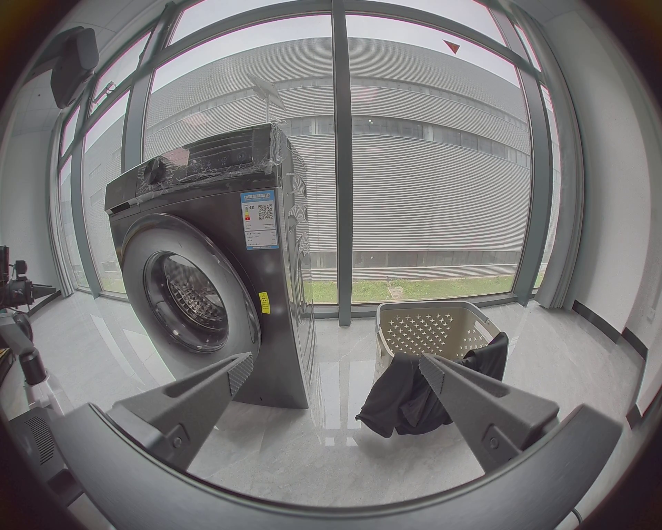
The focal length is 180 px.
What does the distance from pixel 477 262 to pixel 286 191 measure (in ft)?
4.291

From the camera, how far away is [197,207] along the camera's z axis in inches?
11.78

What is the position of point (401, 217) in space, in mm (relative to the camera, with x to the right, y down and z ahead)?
(390, -266, 950)

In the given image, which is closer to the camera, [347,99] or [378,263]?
[347,99]

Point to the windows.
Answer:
[427,173]

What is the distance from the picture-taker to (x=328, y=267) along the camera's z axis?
40.57 inches

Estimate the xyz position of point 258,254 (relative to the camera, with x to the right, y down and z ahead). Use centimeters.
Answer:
(-14.3, -2.1, 33.5)

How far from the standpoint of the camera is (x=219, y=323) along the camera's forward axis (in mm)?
476

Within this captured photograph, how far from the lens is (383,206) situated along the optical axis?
3.062ft

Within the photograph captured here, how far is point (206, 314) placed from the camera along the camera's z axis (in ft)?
1.546

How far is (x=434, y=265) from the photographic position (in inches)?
41.20

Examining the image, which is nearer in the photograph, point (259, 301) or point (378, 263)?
point (259, 301)

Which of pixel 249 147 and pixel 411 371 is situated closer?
pixel 249 147

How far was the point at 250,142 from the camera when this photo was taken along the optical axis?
265mm

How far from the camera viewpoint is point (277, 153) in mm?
284

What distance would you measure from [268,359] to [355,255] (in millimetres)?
739

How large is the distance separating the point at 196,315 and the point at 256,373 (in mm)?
269

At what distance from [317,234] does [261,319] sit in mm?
658
